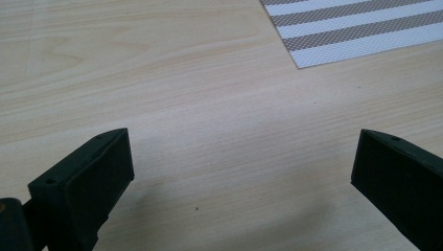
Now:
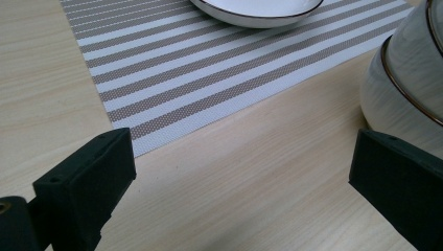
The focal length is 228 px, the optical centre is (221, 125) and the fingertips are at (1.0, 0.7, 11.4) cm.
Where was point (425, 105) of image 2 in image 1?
out of view
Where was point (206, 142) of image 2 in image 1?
[396, 68]
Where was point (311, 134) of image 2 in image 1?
out of view
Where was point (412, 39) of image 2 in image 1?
out of view
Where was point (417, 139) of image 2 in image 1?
out of view
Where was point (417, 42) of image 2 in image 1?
out of view
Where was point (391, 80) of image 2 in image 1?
out of view
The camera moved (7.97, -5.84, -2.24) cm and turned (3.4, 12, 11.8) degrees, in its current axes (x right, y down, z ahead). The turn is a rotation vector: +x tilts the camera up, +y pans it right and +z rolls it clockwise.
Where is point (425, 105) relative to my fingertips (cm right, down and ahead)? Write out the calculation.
In image 1: out of view, so can't triangulate
Depth ≈ 13.5 cm
Right of the camera ≈ 12.3 cm
Down from the camera ≈ -1.2 cm
From the fingertips = (right, down, depth) − fingertips = (12.3, -1.2, 13.5) − (1.0, 0.7, 11.4) = (11.3, -1.9, 2.1) cm
Between the fingers? no
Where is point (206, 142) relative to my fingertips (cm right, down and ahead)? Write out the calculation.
In image 1: (396, 68)
Lens distortion: small
Corrected for the turn = (396, 68) rotated by (-3.4, -12, -11.8) degrees = (317, 62)
Parallax in x = 317 − 206 = 111 px
Pixels from centre = 317 − 221 = 96 px
Depth = (focal length × move right − pixels from centre × move ahead) / parallax = (228 × 7.97 − 96 × (-2.24)) / 111 = (1817.16 − (-215.04)) / 111 = 2032.2 / 111 = 18.3 cm
Right of the camera = (x − centre x) × depth / focal length = (206 − 221) × 18.3 / 228 = -1.2 cm
Down from the camera = (y − centre y) × depth / focal length = (142 − 125) × 18.3 / 228 = 1.4 cm
From the fingertips = (right, down, depth) − fingertips = (-1.2, 1.4, 18.3) − (1.0, 0.7, 11.4) = (-2.2, 0.7, 6.9) cm
Between the fingers? no
